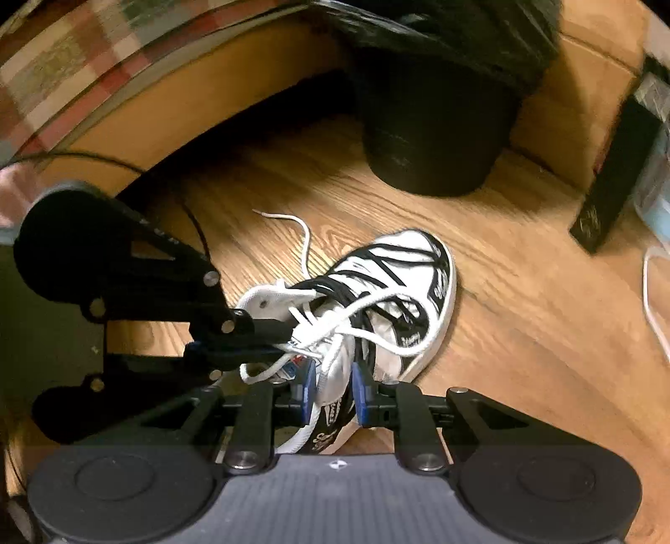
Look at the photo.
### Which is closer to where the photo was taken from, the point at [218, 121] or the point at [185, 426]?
The point at [185, 426], I think.

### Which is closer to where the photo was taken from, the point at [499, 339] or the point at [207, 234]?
The point at [499, 339], I think.

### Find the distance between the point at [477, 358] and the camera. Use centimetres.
The camera is 26.3 cm from the point at [477, 358].

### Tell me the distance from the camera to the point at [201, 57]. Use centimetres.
27.5 cm or so.

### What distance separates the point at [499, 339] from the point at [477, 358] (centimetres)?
That's roughly 3.3 cm.

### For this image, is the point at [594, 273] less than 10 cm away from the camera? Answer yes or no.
no

